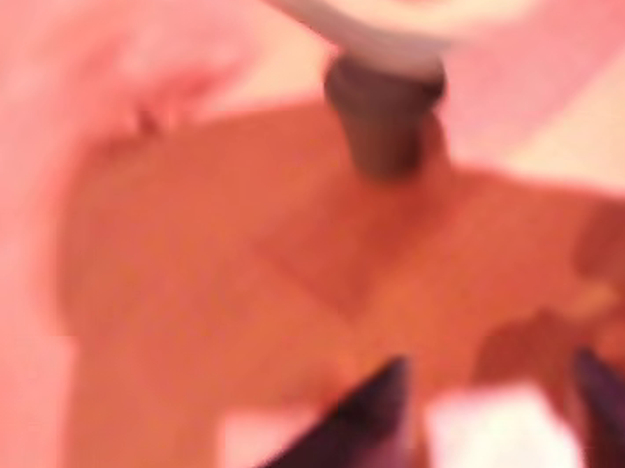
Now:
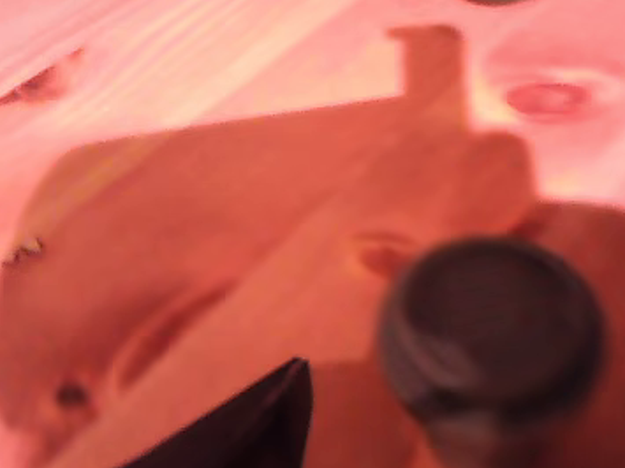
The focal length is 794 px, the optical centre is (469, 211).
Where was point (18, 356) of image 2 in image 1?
[111, 94]
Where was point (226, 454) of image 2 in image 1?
on the gripper
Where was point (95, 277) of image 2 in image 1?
[158, 56]
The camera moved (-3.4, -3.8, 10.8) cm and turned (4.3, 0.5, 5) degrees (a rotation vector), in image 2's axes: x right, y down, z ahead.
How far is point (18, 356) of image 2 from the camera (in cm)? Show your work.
In image 1: (111, 94)
Lens distortion: small
Without the rotation = (111, 94) rotated by (-4.3, -0.5, -5) degrees = (99, 186)
Parallax in y = 186 - 356 = -170 px
Pixels from centre = 186 - 211 = -25 px
Depth = (focal length · move down - pixels from centre · move ahead) / parallax = (794 · (-3.8) - (-25) · 10.8) / (-170) = (-3017.2 - (-270)) / (-170) = -2747.2 / (-170) = 16.2 cm
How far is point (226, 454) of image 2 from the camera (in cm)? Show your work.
In image 1: it moves with the camera, so can't triangulate
Depth by eye ≈ 9.8 cm
